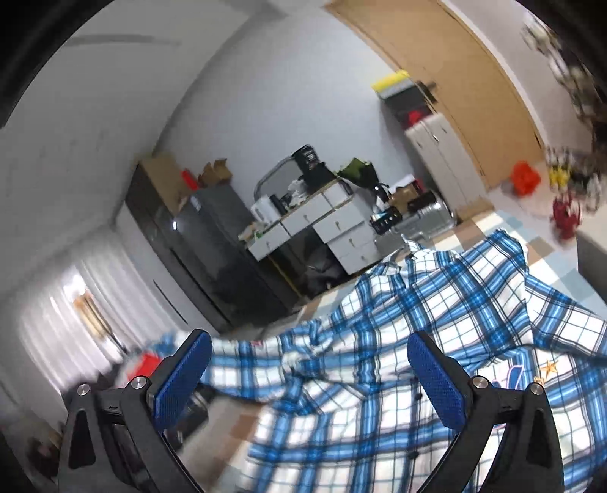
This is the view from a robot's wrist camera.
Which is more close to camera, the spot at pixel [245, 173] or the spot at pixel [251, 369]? spot at pixel [251, 369]
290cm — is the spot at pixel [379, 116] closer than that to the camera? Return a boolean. True
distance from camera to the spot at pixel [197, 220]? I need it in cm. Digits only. 184
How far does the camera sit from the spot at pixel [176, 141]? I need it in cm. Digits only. 211
